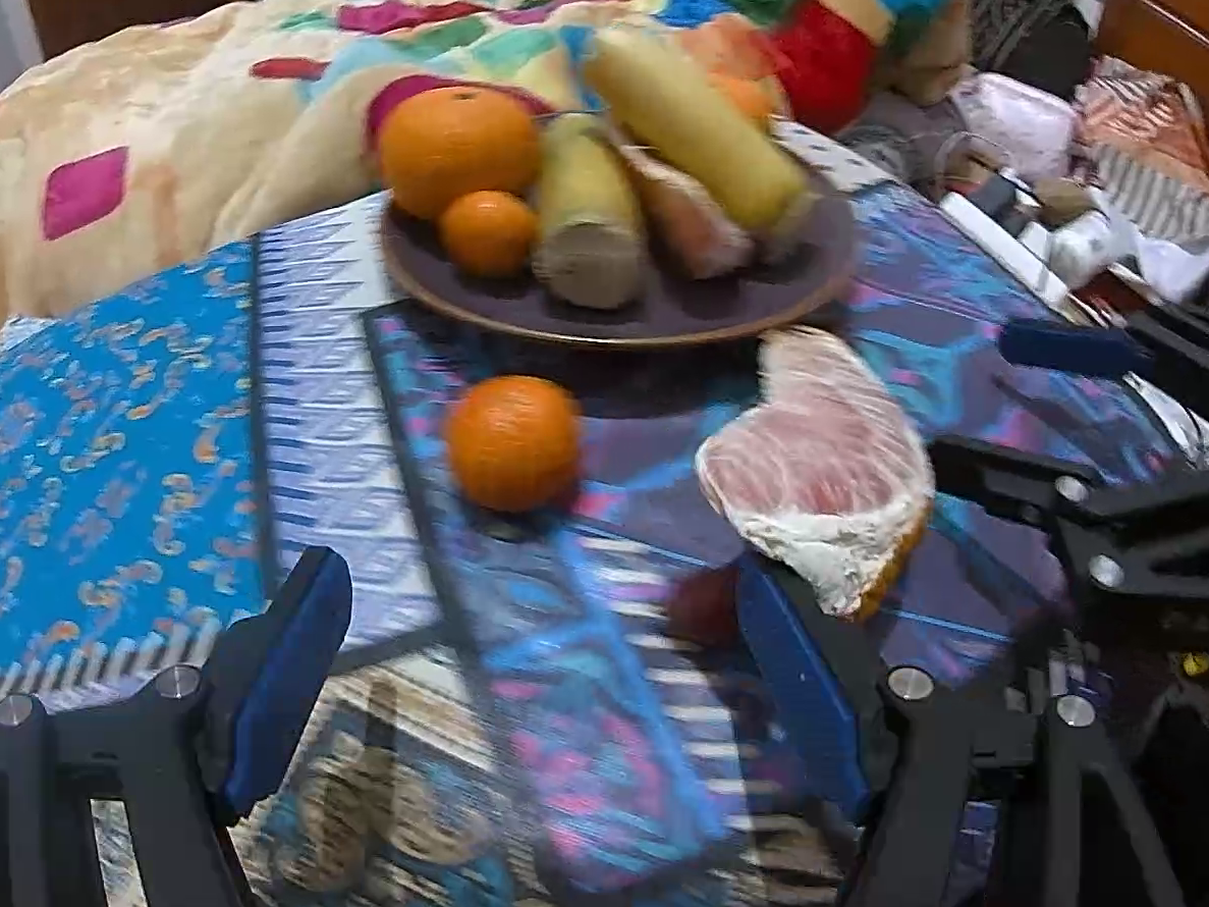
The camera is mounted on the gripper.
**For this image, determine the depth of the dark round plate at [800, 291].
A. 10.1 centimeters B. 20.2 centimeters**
B

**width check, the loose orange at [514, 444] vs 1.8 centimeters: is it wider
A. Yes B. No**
A

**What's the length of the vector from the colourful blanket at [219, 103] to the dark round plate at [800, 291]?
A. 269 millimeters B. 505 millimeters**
B

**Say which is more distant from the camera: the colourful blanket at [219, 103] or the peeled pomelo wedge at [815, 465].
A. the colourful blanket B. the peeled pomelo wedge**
A

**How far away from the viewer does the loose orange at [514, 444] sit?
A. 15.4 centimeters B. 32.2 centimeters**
A

